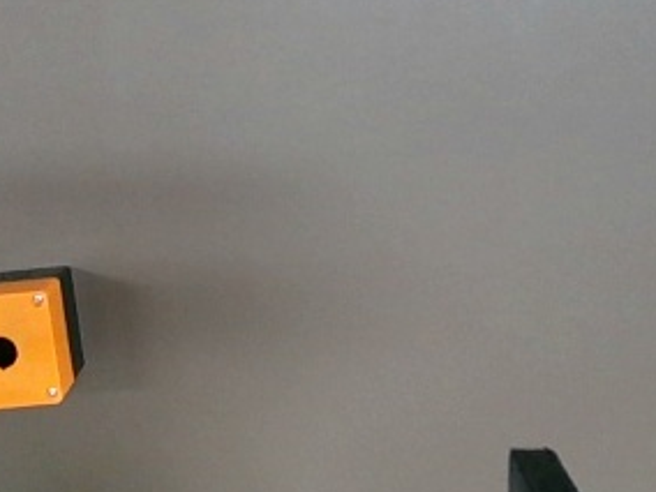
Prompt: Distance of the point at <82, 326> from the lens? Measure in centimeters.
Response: 65.7 cm

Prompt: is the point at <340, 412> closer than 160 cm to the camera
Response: yes

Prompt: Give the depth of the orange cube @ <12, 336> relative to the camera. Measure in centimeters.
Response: 59.0 cm

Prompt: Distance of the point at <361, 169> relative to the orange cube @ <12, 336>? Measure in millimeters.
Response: 259 mm

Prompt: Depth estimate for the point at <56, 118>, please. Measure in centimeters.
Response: 61.9 cm

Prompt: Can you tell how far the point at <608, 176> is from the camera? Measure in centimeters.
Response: 63.4 cm

